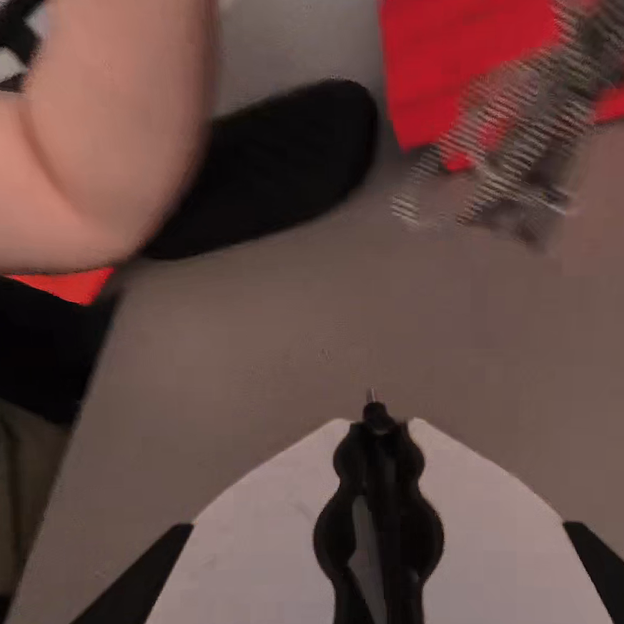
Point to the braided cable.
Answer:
[555,84]

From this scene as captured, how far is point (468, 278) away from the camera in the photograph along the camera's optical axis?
299mm

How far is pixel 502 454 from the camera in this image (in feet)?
0.740

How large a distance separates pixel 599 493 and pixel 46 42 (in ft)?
1.125

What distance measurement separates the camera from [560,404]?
22.9 centimetres

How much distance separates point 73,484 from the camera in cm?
33.9

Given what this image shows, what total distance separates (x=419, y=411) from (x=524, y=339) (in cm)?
5.8

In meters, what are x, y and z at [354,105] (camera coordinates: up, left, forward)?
(0.125, -0.031, 0.420)

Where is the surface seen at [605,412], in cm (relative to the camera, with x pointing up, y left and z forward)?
(-4.0, -11.8, 21.7)

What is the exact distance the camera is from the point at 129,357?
1.284 feet

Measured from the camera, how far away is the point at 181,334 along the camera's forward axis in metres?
0.381

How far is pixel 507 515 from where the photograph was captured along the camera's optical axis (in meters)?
0.088

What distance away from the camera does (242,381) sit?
12.94 inches
